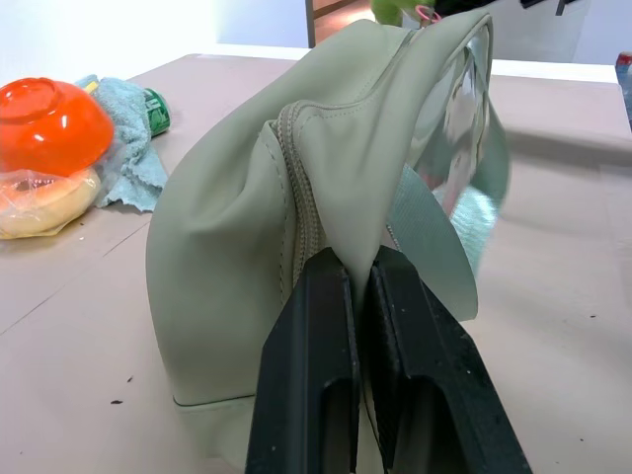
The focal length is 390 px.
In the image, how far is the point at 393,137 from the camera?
3.57 inches

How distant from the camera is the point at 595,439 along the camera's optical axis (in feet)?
0.574

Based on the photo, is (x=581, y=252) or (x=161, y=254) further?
(x=581, y=252)

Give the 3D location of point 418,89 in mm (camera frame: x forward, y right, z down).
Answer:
(104, 27, -39)

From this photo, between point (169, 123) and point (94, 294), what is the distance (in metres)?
0.259

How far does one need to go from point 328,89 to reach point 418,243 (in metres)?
0.055

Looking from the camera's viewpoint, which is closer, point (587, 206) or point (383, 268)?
point (383, 268)

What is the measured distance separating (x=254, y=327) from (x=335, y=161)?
4.8cm

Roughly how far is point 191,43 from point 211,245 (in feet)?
2.774

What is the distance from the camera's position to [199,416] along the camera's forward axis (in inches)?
4.50

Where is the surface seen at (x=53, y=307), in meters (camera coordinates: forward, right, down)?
(0.264, -0.180, 0.049)

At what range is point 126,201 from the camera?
13.63 inches

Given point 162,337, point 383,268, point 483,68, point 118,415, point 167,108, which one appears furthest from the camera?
point 167,108

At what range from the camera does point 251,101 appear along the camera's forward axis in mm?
118

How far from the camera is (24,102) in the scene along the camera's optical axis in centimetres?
32.0

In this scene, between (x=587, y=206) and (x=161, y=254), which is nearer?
(x=161, y=254)

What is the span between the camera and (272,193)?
0.309 feet

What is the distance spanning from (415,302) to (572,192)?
33.1cm

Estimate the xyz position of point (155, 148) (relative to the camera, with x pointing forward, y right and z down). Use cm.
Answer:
(44.0, -18.2, -10.0)

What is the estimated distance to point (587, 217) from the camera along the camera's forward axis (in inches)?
11.77

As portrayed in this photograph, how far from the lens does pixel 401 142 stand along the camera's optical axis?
9.1 cm

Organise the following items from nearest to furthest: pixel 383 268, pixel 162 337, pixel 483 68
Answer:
pixel 383 268 < pixel 162 337 < pixel 483 68
